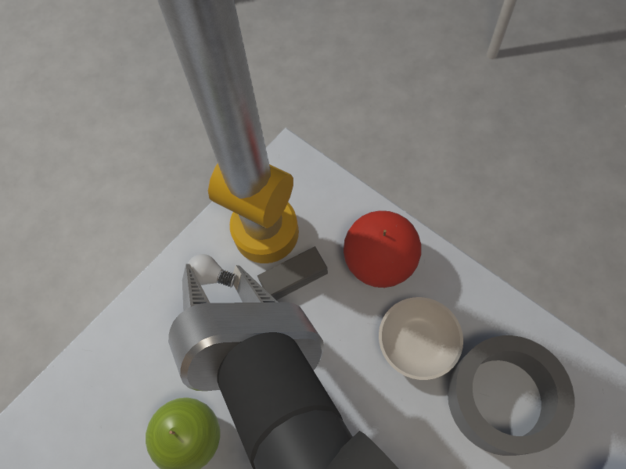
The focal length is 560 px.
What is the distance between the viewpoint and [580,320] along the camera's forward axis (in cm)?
124.9

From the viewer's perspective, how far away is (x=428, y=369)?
565mm

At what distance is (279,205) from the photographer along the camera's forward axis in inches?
21.31

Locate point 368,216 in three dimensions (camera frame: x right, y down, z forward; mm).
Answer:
(57, -18, 574)

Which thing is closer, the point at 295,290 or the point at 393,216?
the point at 393,216

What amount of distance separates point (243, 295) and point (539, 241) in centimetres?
101.6

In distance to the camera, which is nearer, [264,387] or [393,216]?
[264,387]

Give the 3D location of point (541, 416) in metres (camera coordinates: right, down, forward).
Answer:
(0.220, 0.176, 0.545)

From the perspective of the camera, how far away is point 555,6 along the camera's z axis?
160.4 centimetres

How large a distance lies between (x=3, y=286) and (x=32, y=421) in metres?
0.911

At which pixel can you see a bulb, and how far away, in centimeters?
(210, 271), 50.5 centimeters

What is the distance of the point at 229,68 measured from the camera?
1.193 feet

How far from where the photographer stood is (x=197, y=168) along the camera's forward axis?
145.9 cm

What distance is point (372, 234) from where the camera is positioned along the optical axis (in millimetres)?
557

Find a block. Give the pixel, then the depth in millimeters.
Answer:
[293,273], 598 millimeters

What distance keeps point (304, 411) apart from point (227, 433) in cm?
24.6

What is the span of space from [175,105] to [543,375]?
126.7 cm

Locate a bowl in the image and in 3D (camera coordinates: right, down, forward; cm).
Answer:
[421, 338], at (11.2, 10.8, 58.3)

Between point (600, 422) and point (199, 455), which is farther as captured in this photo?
point (600, 422)

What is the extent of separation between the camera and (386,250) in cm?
55.1
